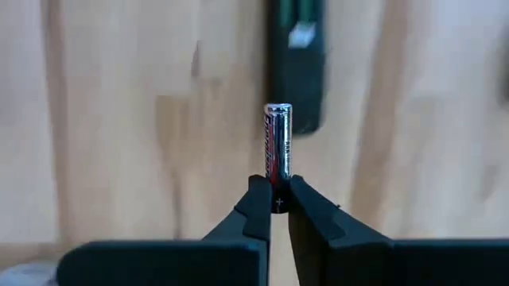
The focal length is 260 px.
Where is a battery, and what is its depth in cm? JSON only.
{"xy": [278, 110], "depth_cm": 9.7}
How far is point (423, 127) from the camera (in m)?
0.218
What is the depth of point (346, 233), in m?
0.060
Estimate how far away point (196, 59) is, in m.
0.171
